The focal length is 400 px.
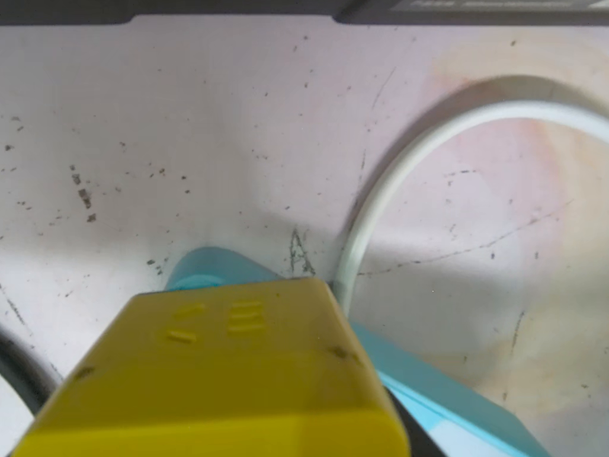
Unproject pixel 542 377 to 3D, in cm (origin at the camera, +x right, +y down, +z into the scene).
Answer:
(9.7, 5.7, 19.9)

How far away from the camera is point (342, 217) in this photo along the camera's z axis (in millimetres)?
160

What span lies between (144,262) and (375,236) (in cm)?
8.9

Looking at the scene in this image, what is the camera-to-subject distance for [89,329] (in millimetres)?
135

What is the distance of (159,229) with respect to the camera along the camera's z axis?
13.8cm

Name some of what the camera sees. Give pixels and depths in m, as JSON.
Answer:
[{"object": "yellow plug", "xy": [218, 393], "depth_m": 0.063}]

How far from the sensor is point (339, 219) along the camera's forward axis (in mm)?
159

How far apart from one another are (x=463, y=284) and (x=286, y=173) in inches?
3.37

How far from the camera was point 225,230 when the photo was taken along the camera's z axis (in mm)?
145

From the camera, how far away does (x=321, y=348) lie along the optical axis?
0.076 metres

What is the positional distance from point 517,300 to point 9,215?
20.1 centimetres

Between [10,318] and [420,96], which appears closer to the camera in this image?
[10,318]

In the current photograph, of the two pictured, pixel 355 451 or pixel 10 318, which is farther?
pixel 10 318

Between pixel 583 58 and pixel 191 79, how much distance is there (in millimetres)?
160

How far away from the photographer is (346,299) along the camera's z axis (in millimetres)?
163

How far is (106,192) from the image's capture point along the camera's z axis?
129 millimetres

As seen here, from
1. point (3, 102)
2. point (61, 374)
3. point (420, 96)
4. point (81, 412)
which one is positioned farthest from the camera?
point (420, 96)

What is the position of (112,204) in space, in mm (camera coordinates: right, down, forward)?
(-68, -8, 131)
